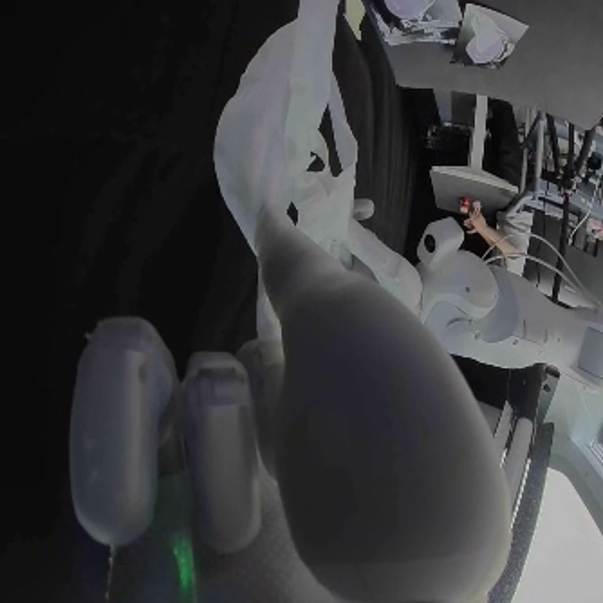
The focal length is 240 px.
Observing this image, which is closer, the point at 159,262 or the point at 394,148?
the point at 159,262

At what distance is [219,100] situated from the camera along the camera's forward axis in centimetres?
48.1

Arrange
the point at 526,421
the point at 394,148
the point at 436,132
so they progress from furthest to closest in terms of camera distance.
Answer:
the point at 436,132
the point at 394,148
the point at 526,421

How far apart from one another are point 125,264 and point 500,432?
2.639 feet

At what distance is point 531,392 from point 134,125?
0.970 meters

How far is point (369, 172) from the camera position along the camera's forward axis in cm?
125.8

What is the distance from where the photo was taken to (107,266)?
36.4 centimetres

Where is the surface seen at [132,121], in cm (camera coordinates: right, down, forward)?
(-31.2, -27.1, 35.0)

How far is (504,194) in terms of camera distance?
1147 mm

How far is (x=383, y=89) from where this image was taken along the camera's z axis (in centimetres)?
116.4

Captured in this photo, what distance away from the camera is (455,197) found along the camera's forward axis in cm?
160.6

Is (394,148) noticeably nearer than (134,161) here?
No

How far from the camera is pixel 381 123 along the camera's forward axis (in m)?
1.270

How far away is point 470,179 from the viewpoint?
3.978 feet

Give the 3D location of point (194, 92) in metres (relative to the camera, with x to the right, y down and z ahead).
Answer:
(-0.230, -0.359, 0.429)

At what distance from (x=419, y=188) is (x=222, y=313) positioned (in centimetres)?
244.1

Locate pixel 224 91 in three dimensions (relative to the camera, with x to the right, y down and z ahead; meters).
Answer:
(-0.181, -0.396, 0.485)

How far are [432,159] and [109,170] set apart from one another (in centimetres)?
281.0

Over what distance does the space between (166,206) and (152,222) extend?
0.136 ft

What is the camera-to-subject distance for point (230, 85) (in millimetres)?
490

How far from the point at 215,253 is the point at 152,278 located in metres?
0.170

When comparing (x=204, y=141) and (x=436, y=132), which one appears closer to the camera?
(x=204, y=141)

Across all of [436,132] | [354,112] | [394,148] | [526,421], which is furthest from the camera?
[436,132]
